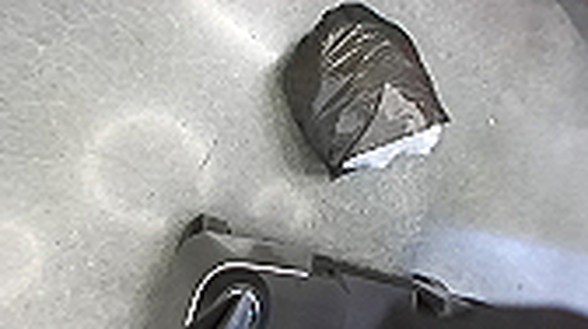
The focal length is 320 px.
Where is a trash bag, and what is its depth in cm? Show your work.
Pixel: (362, 92)
Endpoints: (298, 122), (417, 62)
Span in pixels = sqrt((417 - 298)**2 + (122 - 62)**2) = 133 px
True span ~ 26.4 cm
Distance from the camera = focal length * true span / span in pixels = 320 * 26.4 / 133 = 63.5 cm
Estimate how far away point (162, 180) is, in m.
0.65
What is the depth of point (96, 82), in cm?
60.6
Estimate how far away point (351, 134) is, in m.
0.61
